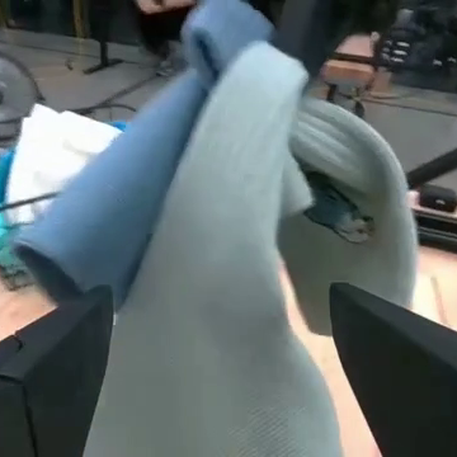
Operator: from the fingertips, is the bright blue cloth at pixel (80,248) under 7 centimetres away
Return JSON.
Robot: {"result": true}
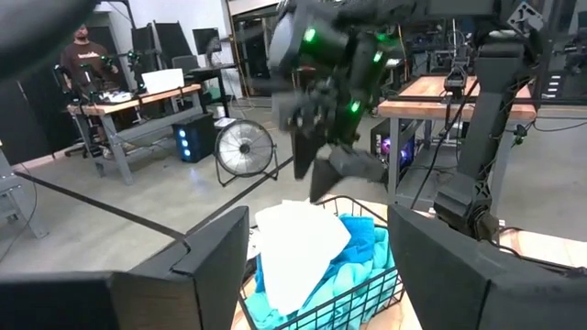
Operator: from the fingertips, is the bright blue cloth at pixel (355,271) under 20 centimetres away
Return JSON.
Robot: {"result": false}
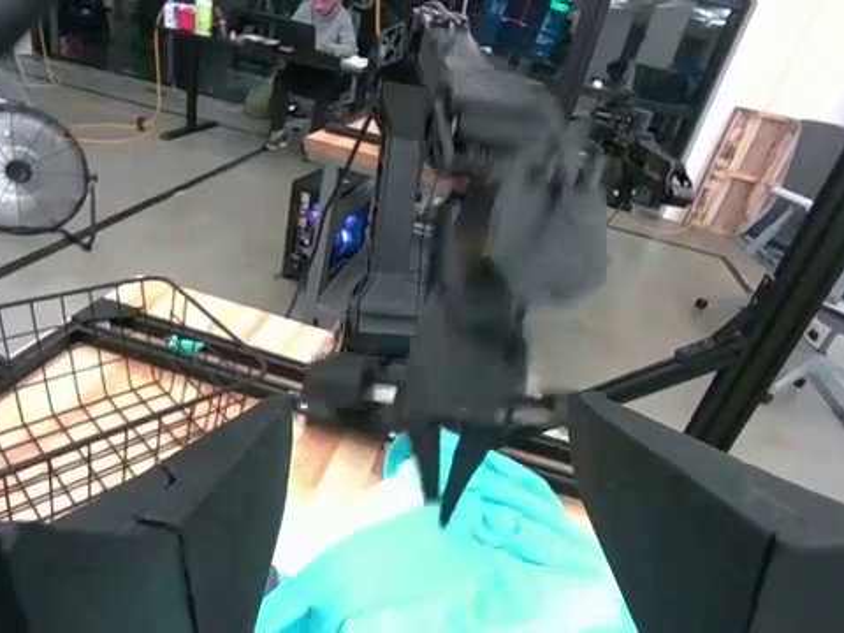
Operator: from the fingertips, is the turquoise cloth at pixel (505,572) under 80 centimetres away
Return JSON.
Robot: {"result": true}
